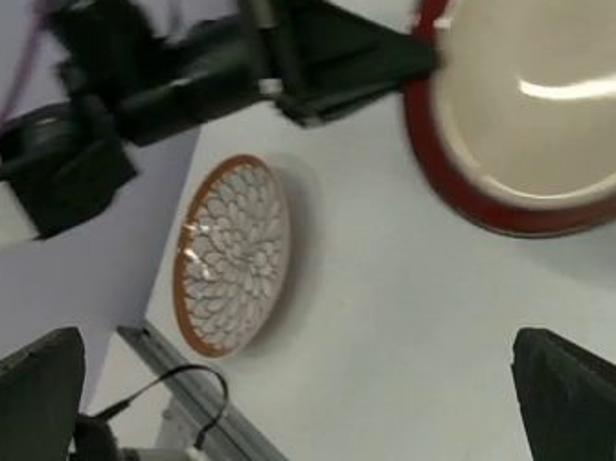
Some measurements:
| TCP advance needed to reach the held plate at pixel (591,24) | 0.222 m |
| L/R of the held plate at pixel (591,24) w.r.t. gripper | Right |
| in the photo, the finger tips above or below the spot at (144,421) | Above |
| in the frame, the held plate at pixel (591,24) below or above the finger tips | Above |
